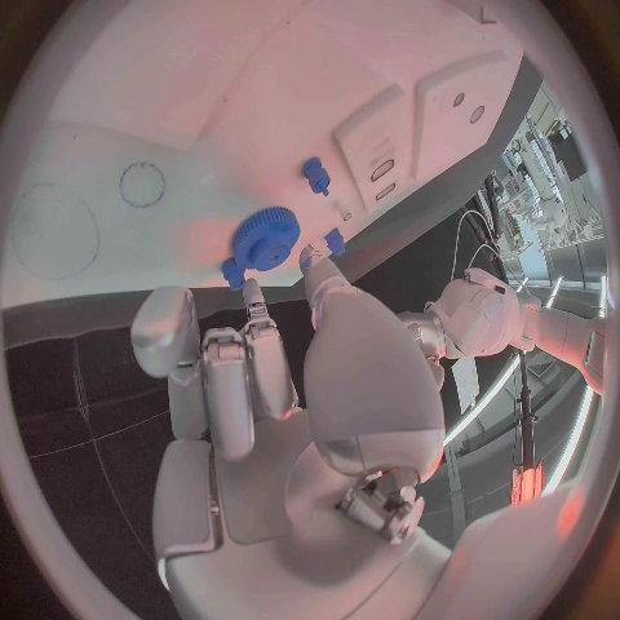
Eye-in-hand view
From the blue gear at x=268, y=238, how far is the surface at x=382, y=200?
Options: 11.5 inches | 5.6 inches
5.6 inches
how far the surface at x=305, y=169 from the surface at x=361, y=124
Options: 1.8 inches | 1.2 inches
1.8 inches
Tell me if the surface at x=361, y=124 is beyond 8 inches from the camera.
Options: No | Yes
No
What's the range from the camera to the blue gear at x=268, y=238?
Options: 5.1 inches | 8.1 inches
5.1 inches
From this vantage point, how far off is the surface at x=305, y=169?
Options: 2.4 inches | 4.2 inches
4.2 inches
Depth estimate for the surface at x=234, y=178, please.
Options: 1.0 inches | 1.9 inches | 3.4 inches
3.4 inches
